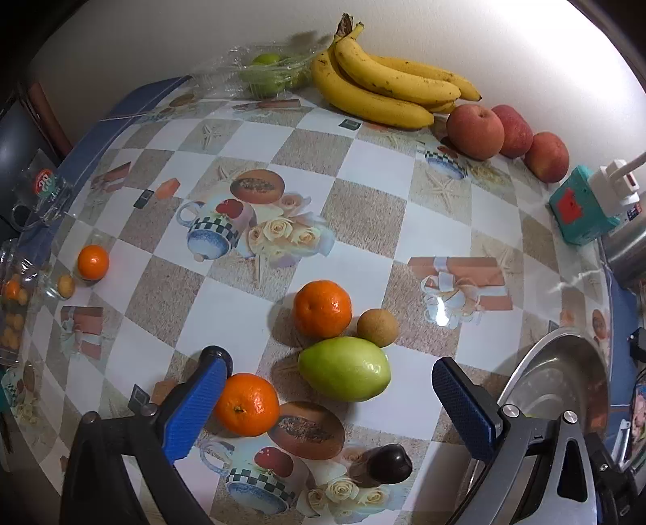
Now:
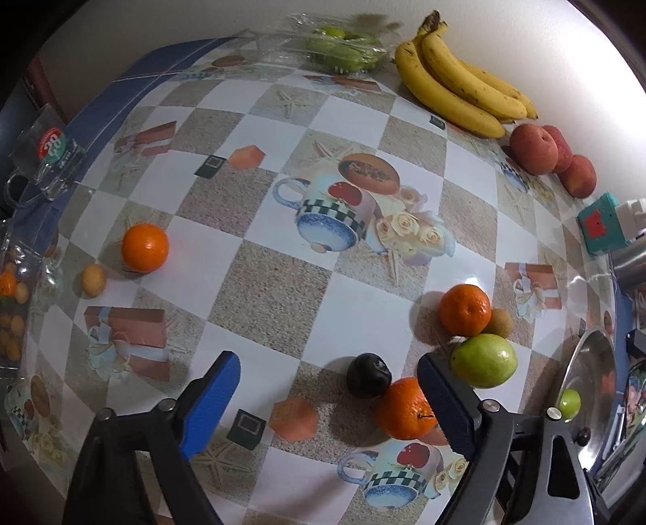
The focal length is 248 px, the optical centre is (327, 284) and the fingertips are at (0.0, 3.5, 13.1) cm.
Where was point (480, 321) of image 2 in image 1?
[325, 320]
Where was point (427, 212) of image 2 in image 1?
[307, 214]
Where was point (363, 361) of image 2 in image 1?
[204, 351]
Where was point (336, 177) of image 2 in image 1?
[226, 195]
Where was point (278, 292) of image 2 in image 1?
[166, 294]
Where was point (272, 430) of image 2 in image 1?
[154, 404]
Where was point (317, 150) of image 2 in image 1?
[218, 174]
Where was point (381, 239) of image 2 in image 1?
[251, 245]
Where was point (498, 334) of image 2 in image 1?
[365, 337]
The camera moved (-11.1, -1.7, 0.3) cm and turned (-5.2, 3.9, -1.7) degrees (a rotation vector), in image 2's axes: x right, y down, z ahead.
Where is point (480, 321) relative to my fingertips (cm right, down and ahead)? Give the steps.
Match in image 1: (325, 320)
Lens distortion: too large to triangulate
Depth ≈ 14.0 cm
Right of the camera ≈ 10.1 cm
Down from the camera ≈ 2.4 cm
From the fingertips = (right, down, depth) - fingertips = (10.1, 2.4, 14.0) - (0.0, 3.5, 13.1) = (10.1, -1.1, 0.9) cm
Is that point where the fingertips would close? no
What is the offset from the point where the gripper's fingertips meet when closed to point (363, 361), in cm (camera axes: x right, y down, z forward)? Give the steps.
Match in image 1: (204, 351)
Lens distortion: too large to triangulate
Depth ≈ 13.7 cm
Right of the camera ≈ 2.1 cm
Down from the camera ≈ 4.4 cm
From the fingertips = (right, down, depth) - fingertips = (2.1, 4.4, 13.7) - (0.0, 3.5, 13.1) = (2.1, 0.9, 0.6) cm
Is that point where the fingertips would close? maybe
